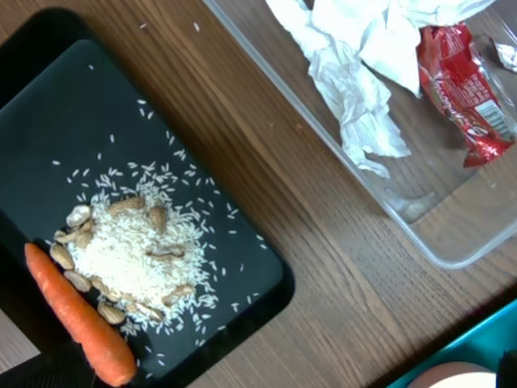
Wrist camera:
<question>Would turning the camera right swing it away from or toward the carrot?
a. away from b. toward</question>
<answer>a</answer>
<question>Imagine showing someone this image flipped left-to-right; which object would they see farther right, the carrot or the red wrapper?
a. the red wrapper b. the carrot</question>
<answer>b</answer>
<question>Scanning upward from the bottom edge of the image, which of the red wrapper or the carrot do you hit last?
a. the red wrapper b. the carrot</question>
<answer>a</answer>
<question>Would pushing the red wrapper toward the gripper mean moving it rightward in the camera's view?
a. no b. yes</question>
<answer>a</answer>
